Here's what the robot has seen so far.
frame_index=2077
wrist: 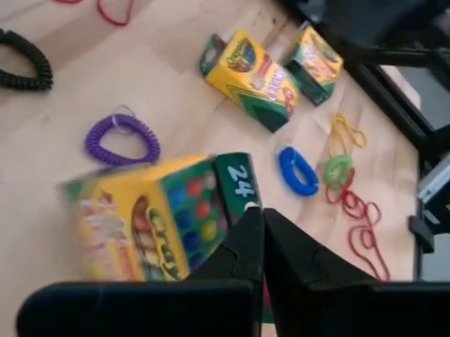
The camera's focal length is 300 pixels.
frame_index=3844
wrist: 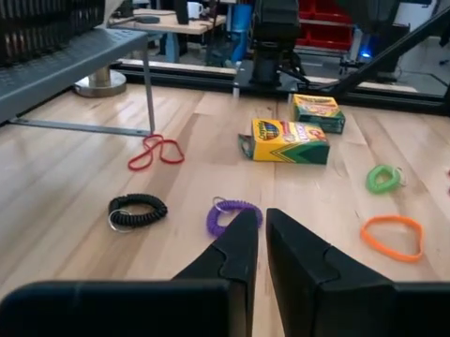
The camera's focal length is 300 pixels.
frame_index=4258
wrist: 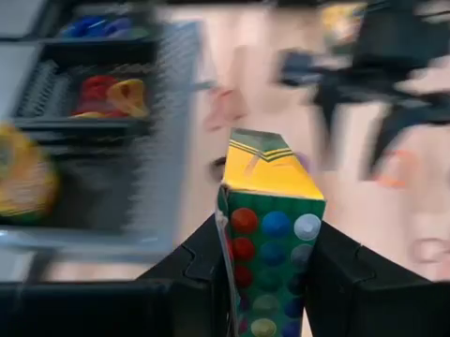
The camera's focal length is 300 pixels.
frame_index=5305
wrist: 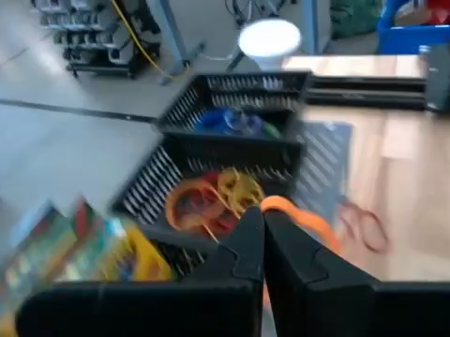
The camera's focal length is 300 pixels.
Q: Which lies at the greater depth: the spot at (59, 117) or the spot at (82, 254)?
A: The spot at (59, 117)
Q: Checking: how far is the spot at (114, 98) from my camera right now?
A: Around 269.1 centimetres
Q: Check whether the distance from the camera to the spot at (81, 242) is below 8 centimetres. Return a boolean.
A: False
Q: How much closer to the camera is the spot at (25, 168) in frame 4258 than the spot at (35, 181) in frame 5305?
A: 184.1 centimetres
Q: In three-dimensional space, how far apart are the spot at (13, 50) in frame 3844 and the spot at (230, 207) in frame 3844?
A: Around 21.6 centimetres
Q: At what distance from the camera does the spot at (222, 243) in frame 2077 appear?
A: Around 7.7 centimetres
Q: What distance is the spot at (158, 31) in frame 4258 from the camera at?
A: Around 41.8 centimetres
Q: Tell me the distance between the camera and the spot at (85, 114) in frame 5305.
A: Around 263.9 centimetres
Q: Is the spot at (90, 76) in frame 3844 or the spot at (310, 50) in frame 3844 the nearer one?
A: The spot at (90, 76) in frame 3844
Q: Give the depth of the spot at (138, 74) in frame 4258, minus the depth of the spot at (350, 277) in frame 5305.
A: 33.3 centimetres
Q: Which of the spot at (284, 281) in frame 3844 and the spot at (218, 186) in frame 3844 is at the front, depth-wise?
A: The spot at (284, 281) in frame 3844
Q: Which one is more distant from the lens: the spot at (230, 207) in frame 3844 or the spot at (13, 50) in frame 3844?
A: The spot at (230, 207) in frame 3844
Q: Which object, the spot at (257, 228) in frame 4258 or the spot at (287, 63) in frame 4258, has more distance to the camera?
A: The spot at (287, 63) in frame 4258
